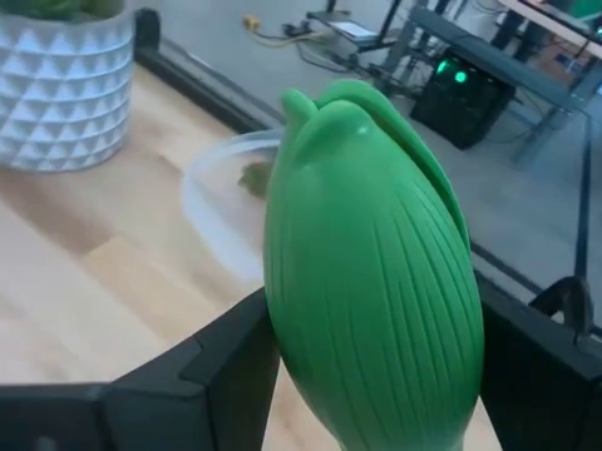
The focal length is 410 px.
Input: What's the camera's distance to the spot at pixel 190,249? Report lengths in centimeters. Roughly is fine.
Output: The z-distance from the camera to the spot at pixel 190,249 is 34 cm.
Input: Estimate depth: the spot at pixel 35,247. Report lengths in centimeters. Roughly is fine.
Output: The distance between the lens and the spot at pixel 35,247 is 30 cm.
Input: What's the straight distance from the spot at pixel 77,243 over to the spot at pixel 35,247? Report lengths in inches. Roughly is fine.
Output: As the crow flies, the spot at pixel 77,243 to the spot at pixel 35,247 is 1 in.
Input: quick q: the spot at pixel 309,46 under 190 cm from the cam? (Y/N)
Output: N
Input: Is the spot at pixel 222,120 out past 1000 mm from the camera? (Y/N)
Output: N
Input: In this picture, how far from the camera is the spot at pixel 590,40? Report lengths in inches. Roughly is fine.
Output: The range from the camera to the spot at pixel 590,40 is 98 in.
